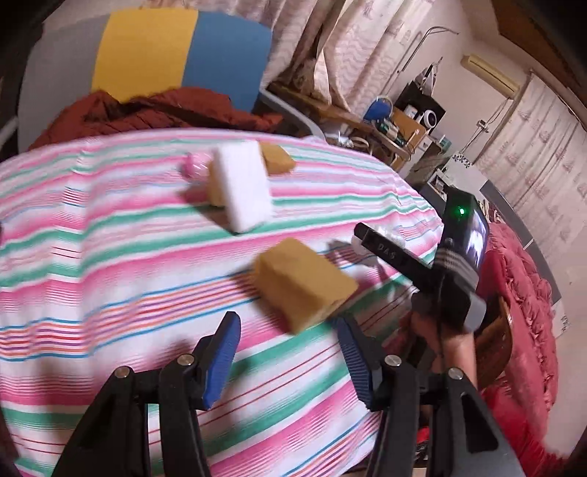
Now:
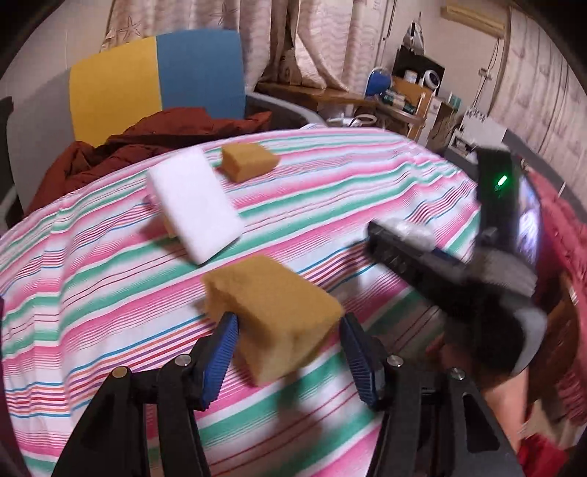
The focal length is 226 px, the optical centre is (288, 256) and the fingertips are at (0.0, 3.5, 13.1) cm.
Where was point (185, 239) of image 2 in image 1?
[234, 211]
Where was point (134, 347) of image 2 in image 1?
[179, 289]
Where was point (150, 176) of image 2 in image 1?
[219, 153]
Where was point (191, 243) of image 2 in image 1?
[239, 216]
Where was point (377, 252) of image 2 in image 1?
[373, 245]
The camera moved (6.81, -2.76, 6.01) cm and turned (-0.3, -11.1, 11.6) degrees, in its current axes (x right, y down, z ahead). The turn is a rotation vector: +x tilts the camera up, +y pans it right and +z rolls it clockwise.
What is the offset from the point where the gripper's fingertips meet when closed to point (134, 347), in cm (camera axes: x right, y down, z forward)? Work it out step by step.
In image 1: (179, 289)
Lens distortion: too large to triangulate
Depth by eye ≈ 13.4 cm
Right of the camera ≈ -11.9 cm
Down from the camera ≈ 7.1 cm
From the fingertips = (right, down, depth) − fingertips = (-11.9, 7.1, 13.4) − (0.0, 3.5, 13.1) = (-11.9, 3.6, 0.3) cm
Would closing now pinch that exact spot? no
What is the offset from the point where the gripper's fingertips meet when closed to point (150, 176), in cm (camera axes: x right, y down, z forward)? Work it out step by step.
In image 1: (219, 153)
Lens distortion: too large to triangulate
Depth by eye ≈ 15.8 cm
Right of the camera ≈ -11.8 cm
Down from the camera ≈ -6.8 cm
From the fingertips = (right, down, depth) − fingertips = (-11.8, -6.8, 15.8) − (0.0, 3.5, 13.1) = (-11.8, -10.3, 2.7) cm
Would closing now pinch that exact spot? no
